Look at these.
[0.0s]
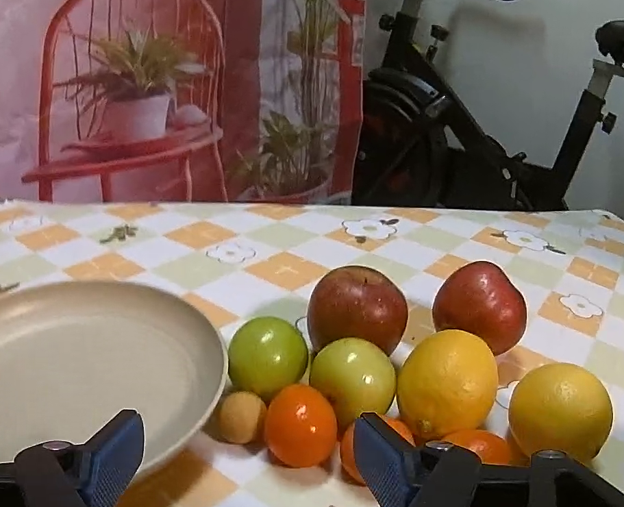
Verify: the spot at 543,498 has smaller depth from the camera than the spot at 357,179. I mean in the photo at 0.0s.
yes

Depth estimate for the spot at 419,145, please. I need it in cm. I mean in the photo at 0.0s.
146.2 cm

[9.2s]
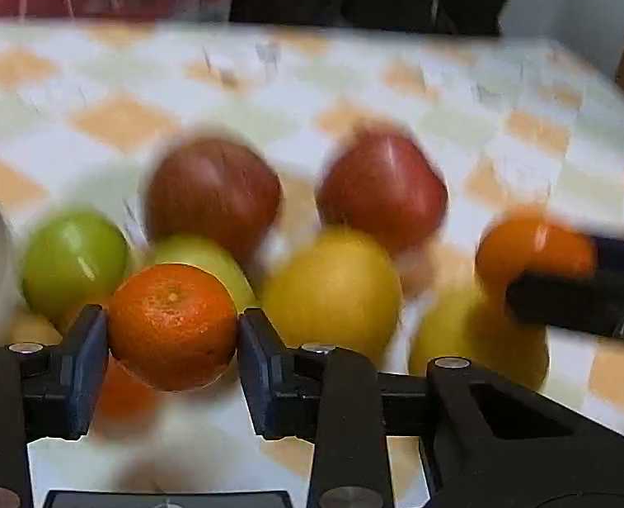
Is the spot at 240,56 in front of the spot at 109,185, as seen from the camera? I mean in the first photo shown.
no

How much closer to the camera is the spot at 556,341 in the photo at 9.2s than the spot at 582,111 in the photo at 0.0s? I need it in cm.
83.4 cm

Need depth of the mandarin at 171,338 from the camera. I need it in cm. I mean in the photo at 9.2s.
14.5 cm

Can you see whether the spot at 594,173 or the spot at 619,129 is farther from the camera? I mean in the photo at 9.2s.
the spot at 619,129

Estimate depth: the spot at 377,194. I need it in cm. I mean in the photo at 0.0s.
160.6 cm

